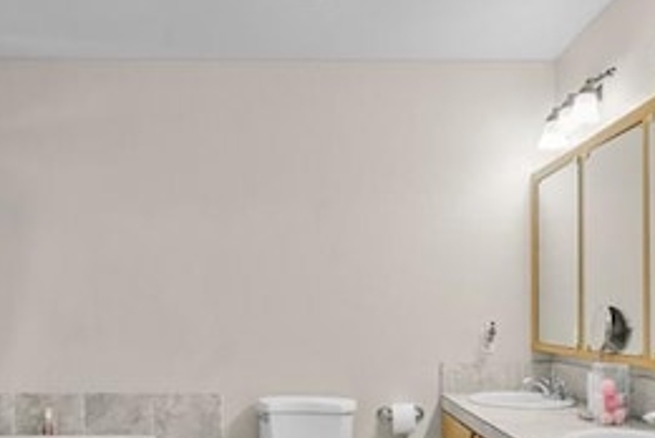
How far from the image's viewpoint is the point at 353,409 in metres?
3.34

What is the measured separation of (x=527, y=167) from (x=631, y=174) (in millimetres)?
1079

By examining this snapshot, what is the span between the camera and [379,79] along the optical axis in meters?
3.71

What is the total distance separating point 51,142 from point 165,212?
650 mm

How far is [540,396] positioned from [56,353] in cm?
230

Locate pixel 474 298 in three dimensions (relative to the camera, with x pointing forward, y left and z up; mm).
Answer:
(3597, -721, -403)

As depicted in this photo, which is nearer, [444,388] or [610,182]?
[610,182]

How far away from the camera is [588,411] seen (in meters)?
2.79

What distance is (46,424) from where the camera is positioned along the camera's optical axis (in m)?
3.44

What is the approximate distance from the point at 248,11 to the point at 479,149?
1.31 m

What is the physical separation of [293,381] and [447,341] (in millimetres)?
777

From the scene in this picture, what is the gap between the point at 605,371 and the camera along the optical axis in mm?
2839

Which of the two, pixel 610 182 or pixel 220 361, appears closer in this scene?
pixel 610 182

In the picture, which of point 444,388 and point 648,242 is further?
point 444,388

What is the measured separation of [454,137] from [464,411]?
138 centimetres

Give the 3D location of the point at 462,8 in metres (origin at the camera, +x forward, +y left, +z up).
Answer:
(3.10, -0.54, 0.83)

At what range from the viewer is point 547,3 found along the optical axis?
306 cm

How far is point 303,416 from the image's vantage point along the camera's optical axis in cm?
333

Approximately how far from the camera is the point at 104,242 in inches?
141

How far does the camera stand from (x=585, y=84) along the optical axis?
313 cm

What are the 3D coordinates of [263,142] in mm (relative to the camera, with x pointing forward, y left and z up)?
(3664, 315, 355)
